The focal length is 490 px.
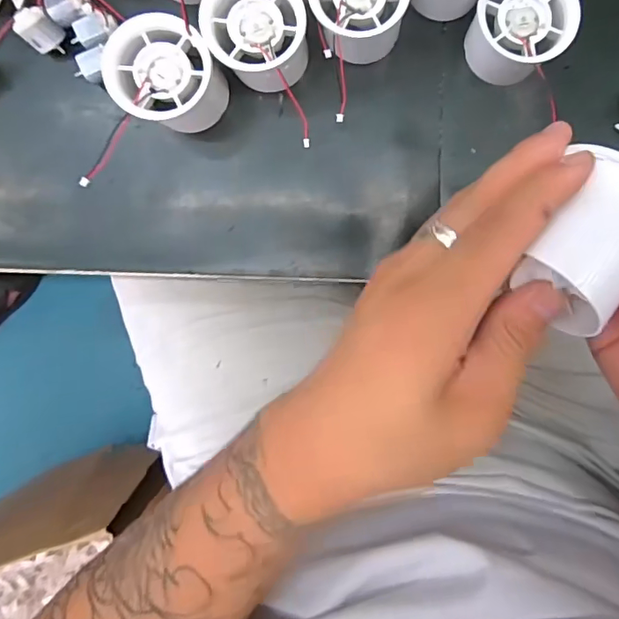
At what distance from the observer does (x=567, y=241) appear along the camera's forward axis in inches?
6.13

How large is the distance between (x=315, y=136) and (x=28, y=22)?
18.0cm

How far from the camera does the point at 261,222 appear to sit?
31.7 cm

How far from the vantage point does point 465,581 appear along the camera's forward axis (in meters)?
0.27

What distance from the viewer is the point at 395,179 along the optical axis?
0.30 m

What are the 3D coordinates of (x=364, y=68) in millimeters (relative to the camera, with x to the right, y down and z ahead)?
(36, -157, 294)

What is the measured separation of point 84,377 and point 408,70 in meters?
1.60

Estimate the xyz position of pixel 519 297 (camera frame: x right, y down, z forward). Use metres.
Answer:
(0.080, -0.005, 0.177)

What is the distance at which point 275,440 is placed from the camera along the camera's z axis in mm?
220

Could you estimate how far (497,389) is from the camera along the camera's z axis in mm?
176

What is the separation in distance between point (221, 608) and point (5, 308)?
1.05 m

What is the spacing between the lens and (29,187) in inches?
13.13

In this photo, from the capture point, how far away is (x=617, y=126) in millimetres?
282

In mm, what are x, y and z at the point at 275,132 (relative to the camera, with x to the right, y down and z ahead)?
(-21, -116, 307)

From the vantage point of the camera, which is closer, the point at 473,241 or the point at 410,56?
the point at 473,241

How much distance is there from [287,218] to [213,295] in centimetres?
16.2

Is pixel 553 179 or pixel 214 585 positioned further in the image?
pixel 214 585

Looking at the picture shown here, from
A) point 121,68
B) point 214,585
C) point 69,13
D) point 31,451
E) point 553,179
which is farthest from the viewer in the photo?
point 31,451

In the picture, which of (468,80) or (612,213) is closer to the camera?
(612,213)

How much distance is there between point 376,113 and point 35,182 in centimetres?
22.3

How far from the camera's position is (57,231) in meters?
0.34

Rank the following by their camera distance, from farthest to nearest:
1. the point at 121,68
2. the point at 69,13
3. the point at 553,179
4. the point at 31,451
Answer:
the point at 31,451
the point at 69,13
the point at 121,68
the point at 553,179
